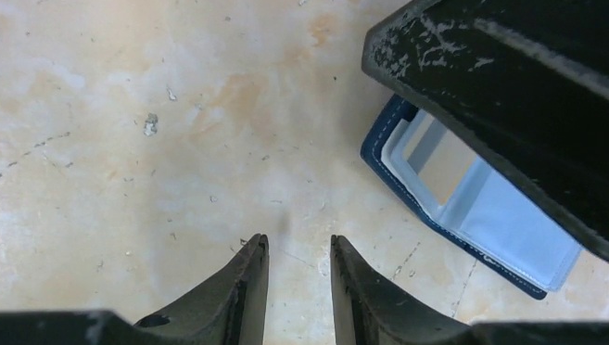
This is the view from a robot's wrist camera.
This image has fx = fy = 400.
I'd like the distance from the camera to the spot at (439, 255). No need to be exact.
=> The camera is 20 cm from the spot at (439, 255).
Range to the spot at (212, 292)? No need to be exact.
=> Its depth is about 9 cm.
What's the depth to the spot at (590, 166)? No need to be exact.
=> The camera is 8 cm from the spot at (590, 166).
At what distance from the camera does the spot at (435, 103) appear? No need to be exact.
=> Its depth is about 10 cm.
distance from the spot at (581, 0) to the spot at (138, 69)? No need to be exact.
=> The distance is about 15 cm.
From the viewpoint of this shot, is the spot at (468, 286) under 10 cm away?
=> no
